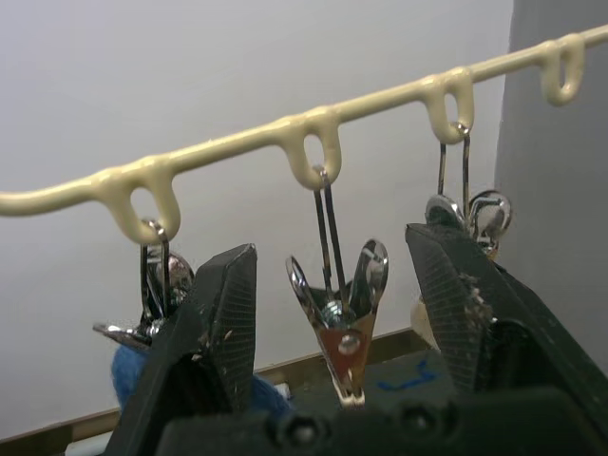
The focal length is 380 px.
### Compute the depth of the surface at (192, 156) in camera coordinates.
approx. 112 mm

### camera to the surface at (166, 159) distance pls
approx. 111 mm

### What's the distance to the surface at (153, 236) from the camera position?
approx. 110 mm

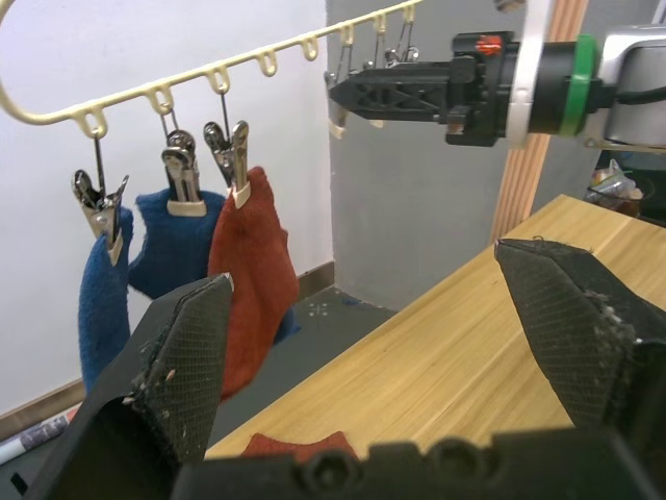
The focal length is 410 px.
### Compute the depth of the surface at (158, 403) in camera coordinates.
approx. 64 mm

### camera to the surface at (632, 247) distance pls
approx. 494 mm

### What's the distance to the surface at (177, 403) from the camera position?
approx. 70 mm

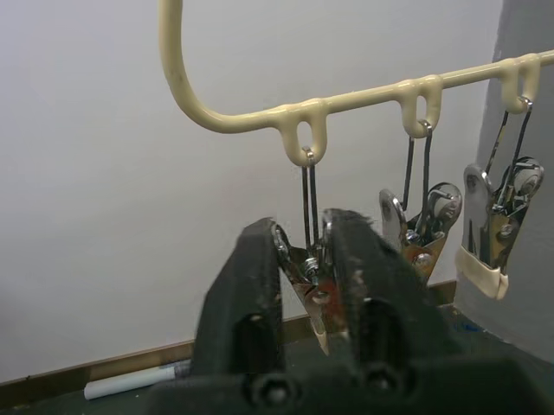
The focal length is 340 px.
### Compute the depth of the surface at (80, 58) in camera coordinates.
approx. 592 mm

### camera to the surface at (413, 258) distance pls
approx. 171 mm

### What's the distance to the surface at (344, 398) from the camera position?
approx. 50 mm

